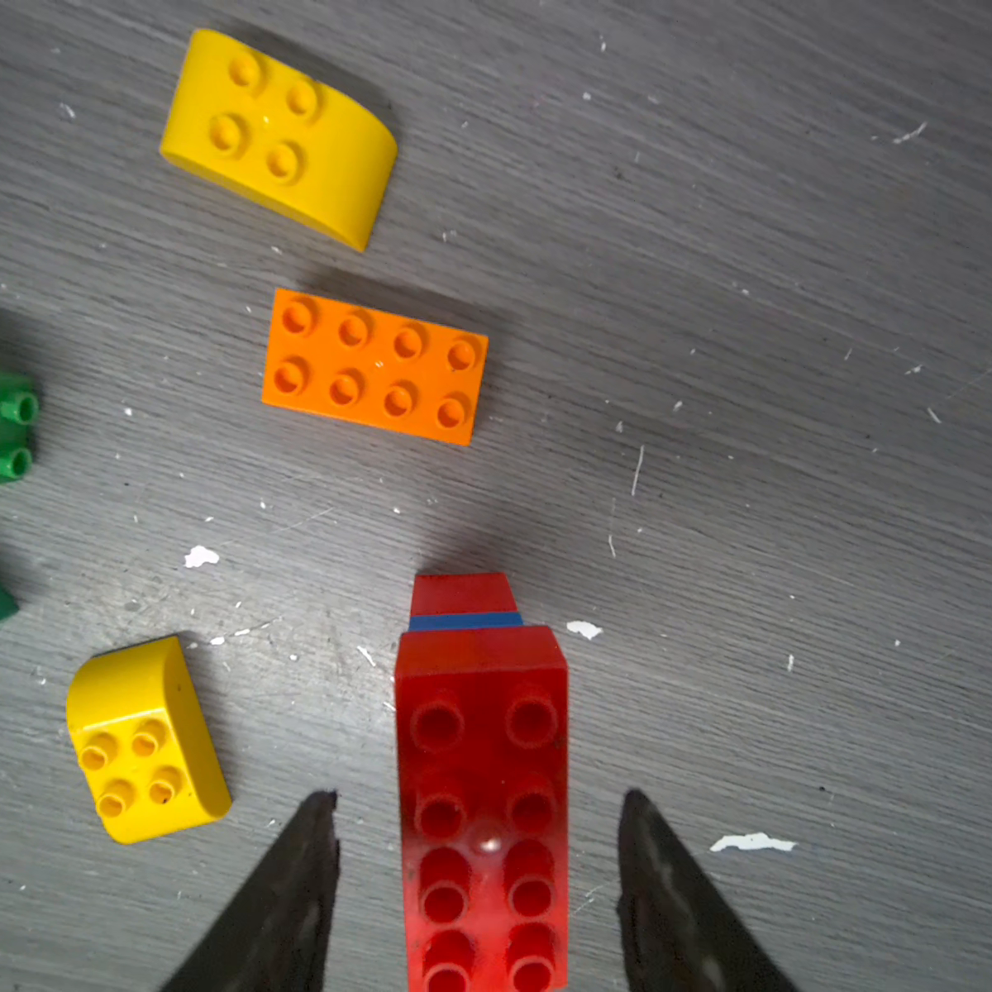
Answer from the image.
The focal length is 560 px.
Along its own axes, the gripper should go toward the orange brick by 1 inch to the left and 2 inches up.
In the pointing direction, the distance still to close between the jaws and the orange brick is 4 inches.
